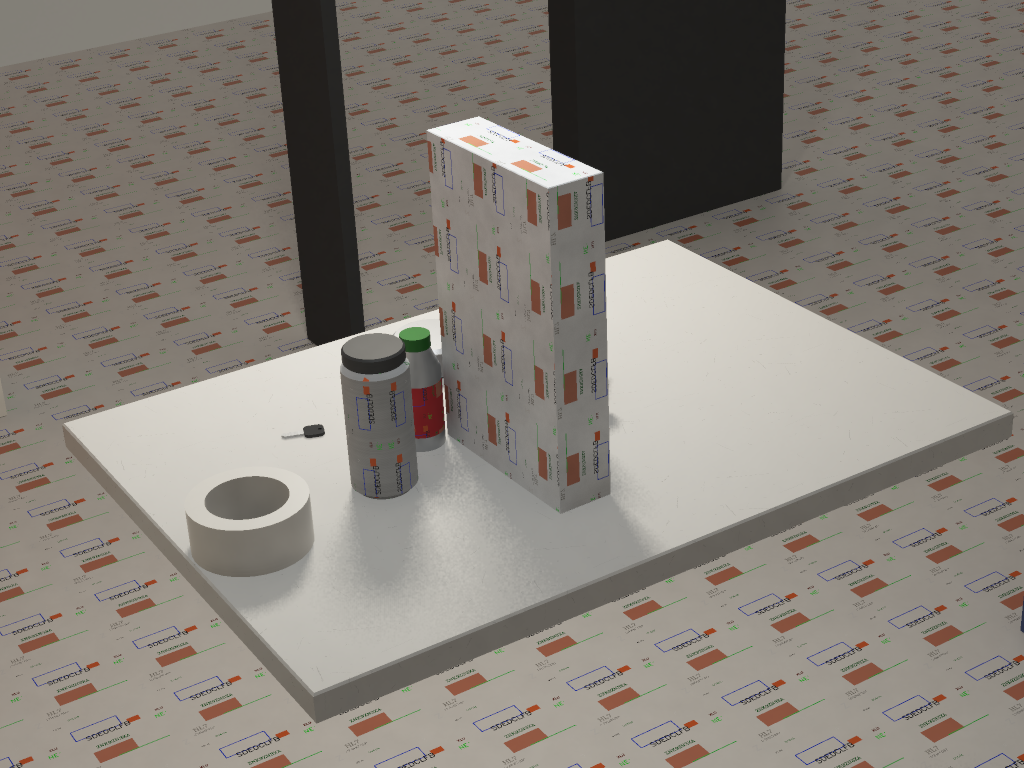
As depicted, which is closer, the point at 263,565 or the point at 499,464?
the point at 263,565

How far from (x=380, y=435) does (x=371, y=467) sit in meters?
0.036

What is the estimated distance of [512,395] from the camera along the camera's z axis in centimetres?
166.8

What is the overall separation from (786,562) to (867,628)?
0.752 ft

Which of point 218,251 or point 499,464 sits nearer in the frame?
point 499,464

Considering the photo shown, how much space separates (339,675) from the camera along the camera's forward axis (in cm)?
145.3

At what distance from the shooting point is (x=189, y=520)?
159.3 cm

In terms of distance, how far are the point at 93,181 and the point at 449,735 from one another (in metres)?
2.688

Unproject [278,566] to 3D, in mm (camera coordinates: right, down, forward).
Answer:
(-206, 161, 1593)

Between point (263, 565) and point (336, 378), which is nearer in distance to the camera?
point (263, 565)

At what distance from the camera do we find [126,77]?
580.7 centimetres

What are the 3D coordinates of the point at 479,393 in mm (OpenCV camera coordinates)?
(-31, 9, 1721)

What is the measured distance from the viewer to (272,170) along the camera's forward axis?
4.982 metres

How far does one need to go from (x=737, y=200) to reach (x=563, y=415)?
308.3cm

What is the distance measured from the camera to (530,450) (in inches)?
65.74

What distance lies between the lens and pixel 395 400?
1649 mm

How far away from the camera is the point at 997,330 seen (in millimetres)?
3897
